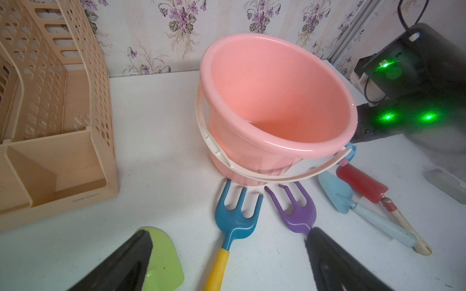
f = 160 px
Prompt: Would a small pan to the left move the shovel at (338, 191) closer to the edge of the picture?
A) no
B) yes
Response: B

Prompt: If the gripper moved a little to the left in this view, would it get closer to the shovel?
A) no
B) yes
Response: A

